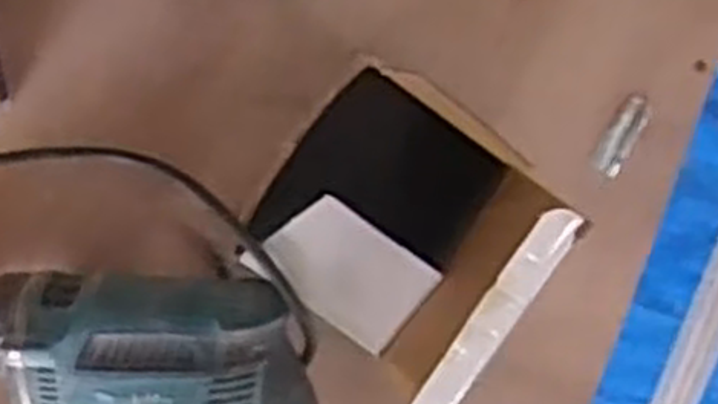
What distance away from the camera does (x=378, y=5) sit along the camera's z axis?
0.639 meters

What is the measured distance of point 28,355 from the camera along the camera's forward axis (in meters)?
0.590

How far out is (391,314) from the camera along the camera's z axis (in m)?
0.588

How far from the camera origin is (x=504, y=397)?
69.0cm

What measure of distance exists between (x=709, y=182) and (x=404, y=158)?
2.767 feet

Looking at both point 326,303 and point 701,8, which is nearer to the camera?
point 326,303

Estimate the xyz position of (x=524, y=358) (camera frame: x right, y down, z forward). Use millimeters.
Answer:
(94, 89, 686)

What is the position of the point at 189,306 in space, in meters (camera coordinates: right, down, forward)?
(-0.084, 0.051, 0.589)

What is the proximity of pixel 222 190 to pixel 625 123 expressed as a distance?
22.3cm

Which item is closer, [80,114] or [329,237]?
[329,237]

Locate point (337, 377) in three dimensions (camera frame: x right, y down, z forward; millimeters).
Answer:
(-13, 105, 721)

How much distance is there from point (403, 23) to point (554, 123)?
0.100 meters

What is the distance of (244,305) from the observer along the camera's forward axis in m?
0.589

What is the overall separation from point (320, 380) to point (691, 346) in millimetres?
778

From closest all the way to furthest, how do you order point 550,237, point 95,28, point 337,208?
point 550,237 < point 337,208 < point 95,28

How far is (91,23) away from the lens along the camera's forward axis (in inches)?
24.77

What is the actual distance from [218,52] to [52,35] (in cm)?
8.8

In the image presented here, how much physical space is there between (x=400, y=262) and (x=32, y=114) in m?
0.216

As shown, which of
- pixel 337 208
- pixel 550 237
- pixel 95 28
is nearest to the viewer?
pixel 550 237

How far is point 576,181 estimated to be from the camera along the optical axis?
664 millimetres

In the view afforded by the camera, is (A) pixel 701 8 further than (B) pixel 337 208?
Yes

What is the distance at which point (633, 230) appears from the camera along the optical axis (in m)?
0.666

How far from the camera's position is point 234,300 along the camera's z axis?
591 mm
